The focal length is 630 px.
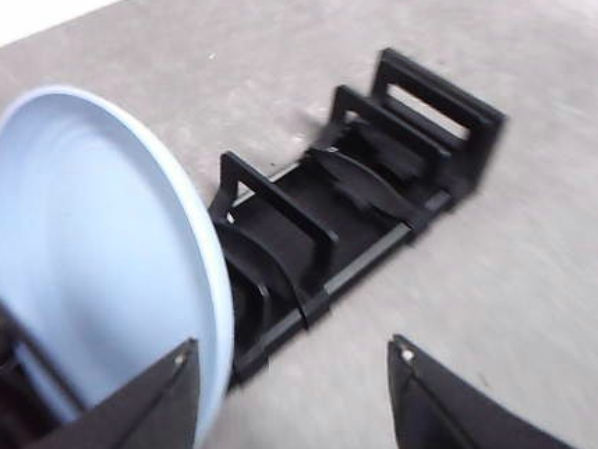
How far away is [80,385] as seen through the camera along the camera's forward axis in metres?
0.354

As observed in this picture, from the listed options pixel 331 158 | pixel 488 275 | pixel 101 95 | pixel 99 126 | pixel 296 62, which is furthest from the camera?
pixel 296 62

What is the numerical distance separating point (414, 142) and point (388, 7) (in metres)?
0.302

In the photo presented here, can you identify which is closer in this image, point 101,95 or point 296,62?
point 101,95

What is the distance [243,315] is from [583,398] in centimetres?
22.4

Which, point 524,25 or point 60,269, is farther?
point 524,25

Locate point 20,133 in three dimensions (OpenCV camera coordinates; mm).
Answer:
(-148, -48, 336)

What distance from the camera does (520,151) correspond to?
0.559 m

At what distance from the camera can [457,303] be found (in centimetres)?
45.0

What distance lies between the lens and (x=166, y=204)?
299 millimetres

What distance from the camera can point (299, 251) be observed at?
17.48 inches

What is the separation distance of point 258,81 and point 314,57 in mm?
67

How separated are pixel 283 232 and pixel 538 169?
0.237m

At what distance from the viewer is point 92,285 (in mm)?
351

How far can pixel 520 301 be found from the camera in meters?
0.453

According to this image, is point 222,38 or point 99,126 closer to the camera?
point 99,126

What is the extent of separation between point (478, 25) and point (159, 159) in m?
0.514

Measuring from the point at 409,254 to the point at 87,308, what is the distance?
0.237 metres

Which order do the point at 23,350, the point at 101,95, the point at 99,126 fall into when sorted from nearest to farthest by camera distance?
the point at 99,126 < the point at 23,350 < the point at 101,95

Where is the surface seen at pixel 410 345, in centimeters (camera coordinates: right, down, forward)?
(2.2, 2.4, 12.5)

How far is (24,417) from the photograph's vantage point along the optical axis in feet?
1.150

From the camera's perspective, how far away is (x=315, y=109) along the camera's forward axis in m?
0.582

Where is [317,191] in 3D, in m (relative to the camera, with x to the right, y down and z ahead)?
(0.014, -0.026, 0.505)
